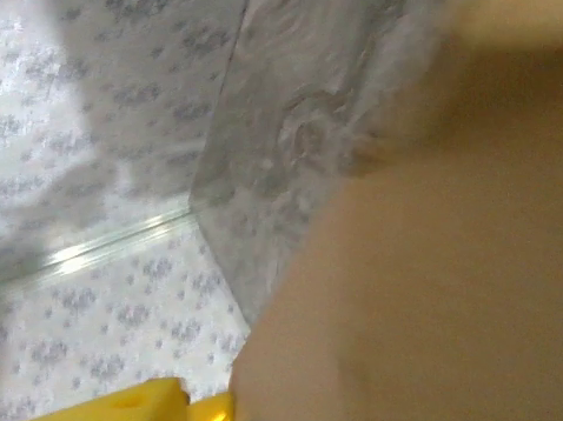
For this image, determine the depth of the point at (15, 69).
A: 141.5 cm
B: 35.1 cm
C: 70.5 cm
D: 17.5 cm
B: 35.1 cm
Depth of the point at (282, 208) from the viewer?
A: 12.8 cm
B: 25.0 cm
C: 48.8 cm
C: 48.8 cm
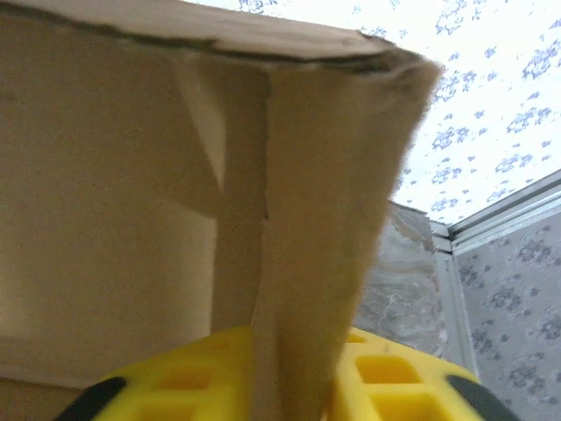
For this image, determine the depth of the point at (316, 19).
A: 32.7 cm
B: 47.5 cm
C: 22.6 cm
A: 32.7 cm
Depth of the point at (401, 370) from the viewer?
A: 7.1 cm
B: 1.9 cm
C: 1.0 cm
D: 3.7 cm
A: 7.1 cm
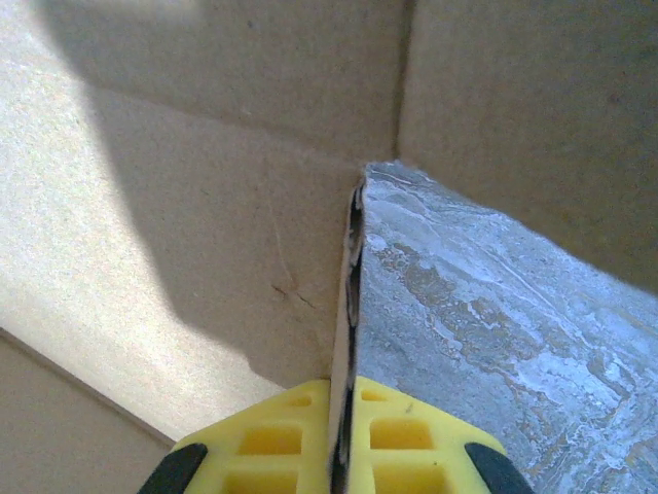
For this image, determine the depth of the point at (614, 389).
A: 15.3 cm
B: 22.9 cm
B: 22.9 cm
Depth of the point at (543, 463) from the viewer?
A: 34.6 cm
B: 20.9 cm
B: 20.9 cm
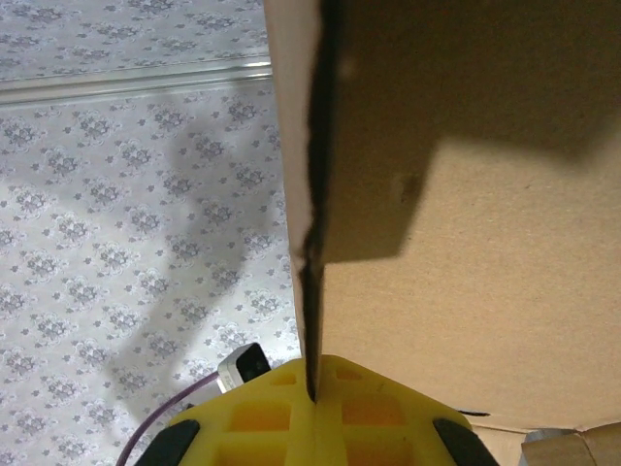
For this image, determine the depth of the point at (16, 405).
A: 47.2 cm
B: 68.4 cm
B: 68.4 cm
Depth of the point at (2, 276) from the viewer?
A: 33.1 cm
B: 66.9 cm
B: 66.9 cm
